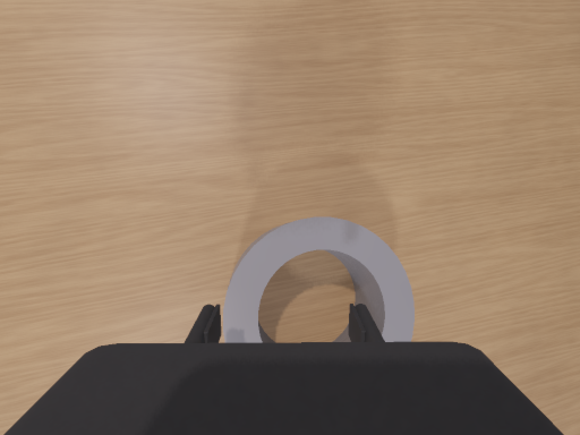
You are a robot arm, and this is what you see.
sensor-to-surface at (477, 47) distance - 257 millimetres
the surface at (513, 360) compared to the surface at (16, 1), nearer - the surface at (16, 1)
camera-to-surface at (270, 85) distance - 226 millimetres
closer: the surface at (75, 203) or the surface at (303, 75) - the surface at (75, 203)
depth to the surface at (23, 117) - 197 millimetres
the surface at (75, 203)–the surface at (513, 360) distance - 354 millimetres
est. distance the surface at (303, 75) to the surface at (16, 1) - 200 millimetres
